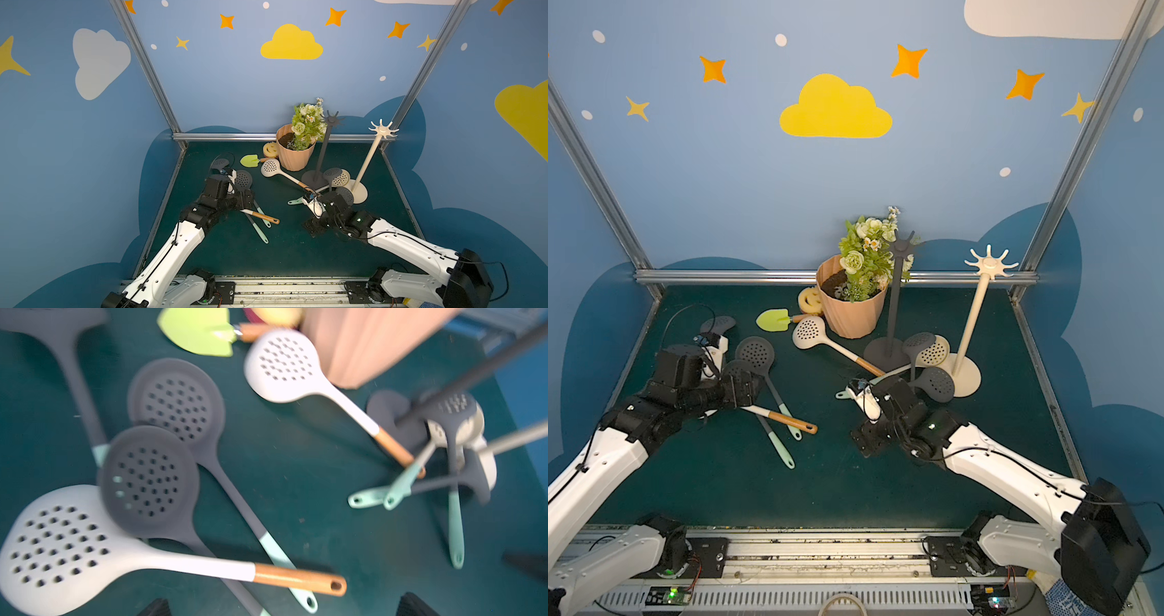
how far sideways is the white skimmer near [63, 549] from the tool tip From here, 17.7cm left.
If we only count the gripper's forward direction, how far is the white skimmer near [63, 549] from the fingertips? Around 7.7cm forward.
